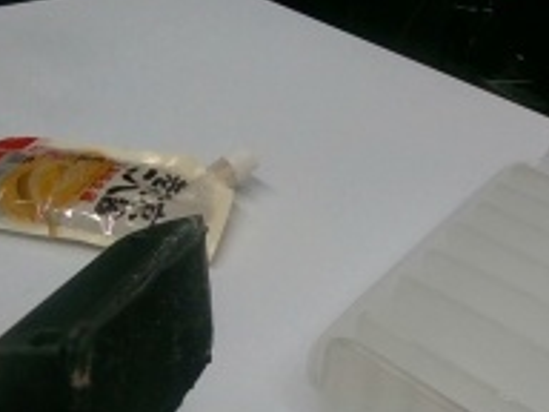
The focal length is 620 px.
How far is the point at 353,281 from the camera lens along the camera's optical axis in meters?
0.346

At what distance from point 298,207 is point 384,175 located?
7.6cm

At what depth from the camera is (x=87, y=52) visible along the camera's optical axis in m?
0.565

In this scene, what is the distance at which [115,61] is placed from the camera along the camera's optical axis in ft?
1.826

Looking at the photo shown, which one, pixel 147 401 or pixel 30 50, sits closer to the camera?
pixel 147 401

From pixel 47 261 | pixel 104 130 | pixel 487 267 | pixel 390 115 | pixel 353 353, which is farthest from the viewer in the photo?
pixel 390 115

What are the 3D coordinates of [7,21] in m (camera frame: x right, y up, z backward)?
(-0.228, 0.162, -0.605)

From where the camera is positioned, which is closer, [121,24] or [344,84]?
[344,84]

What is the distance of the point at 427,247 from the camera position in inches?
11.38

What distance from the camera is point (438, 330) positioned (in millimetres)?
249

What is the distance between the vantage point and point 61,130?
46.1cm

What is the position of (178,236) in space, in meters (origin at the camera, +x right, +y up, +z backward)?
(-0.012, -0.004, -0.088)

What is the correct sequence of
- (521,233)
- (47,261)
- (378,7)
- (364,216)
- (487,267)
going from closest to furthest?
1. (487,267)
2. (521,233)
3. (47,261)
4. (364,216)
5. (378,7)

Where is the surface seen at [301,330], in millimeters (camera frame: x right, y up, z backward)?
(15, -63, -315)

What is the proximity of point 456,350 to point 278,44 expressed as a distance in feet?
1.418

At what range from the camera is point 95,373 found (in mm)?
67

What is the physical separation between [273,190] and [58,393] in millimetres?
351

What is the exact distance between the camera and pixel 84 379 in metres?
0.065

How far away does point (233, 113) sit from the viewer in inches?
19.60

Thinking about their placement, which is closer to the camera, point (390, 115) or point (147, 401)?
point (147, 401)

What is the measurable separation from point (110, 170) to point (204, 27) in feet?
0.933

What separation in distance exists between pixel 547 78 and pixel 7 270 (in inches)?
83.14

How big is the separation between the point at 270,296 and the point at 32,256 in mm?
126
